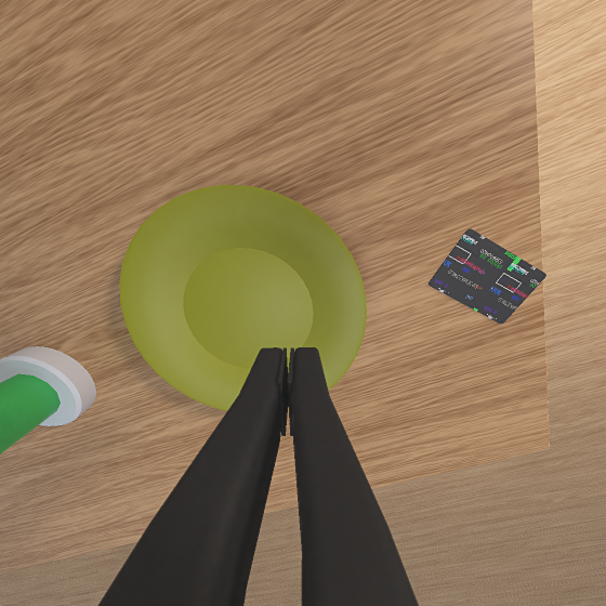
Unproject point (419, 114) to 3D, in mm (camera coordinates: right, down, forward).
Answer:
(82, -132, 157)

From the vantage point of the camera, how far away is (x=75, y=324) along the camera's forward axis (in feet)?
0.722

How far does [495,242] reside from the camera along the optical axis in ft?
0.608

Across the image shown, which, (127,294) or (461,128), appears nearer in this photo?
(461,128)

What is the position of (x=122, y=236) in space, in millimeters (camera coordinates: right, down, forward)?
(-153, -57, 190)

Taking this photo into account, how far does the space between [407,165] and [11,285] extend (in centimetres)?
36.2

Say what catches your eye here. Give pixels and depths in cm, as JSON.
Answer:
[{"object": "plate", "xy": [238, 289], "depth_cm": 20.0}, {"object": "card", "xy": [486, 277], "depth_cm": 19.5}]

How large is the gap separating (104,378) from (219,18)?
0.324 meters

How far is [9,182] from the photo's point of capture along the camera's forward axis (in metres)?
0.177

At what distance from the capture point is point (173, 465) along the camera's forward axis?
28.9 cm

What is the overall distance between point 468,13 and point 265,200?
0.169 metres

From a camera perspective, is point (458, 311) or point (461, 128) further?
point (458, 311)

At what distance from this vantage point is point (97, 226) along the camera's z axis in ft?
0.615

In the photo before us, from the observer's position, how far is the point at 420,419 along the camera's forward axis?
0.253 meters

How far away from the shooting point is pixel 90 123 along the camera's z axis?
0.163 m

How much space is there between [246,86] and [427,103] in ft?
0.413

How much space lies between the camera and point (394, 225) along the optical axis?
0.182 meters
